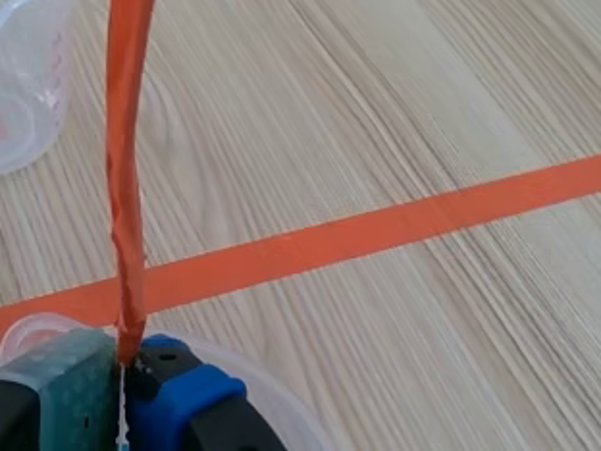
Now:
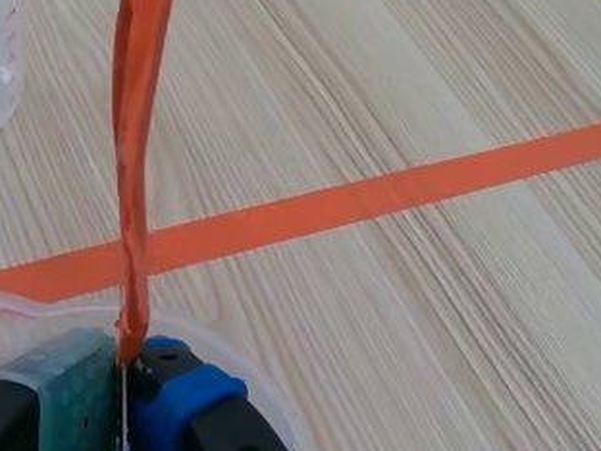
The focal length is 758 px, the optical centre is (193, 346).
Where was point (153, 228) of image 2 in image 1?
[198, 252]
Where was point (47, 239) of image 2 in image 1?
[91, 264]
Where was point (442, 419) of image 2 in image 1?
[495, 449]
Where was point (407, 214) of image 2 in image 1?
[456, 237]
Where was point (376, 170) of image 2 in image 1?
[424, 191]
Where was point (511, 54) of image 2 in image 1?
[562, 70]
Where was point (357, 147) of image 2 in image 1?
[405, 168]
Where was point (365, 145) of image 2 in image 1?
[412, 165]
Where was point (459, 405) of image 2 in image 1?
[513, 435]
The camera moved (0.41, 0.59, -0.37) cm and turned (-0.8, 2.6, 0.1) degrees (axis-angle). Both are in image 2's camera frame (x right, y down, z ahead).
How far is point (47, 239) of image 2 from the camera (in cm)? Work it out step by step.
Match in image 1: (91, 264)
Lens distortion: small
Without the rotation = (91, 264) rotated by (0.8, -2.6, -0.1) degrees = (55, 253)
Shift in y = 253 - 239 = 14 px
Pixels from centre = 253 - 346 = -93 px
Depth = (focal length * move down - pixels from centre * move ahead) / shift = (758 * 0.59 - (-93) * (-0.37)) / 14 = (447.22 - 34.41) / 14 = 412.81 / 14 = 29.5 cm
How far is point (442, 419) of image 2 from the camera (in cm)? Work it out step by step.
Match in image 1: (495, 449)
Lens distortion: small
Without the rotation = (495, 449) rotated by (0.8, -2.6, -0.1) degrees = (455, 436)
Shift in y = 436 - 419 = 17 px
Pixels from centre = 436 - 346 = 90 px
Depth = (focal length * move down - pixels from centre * move ahead) / shift = (758 * 0.59 - 90 * (-0.37)) / 17 = (447.22 - (-33.3)) / 17 = 480.52 / 17 = 28.3 cm
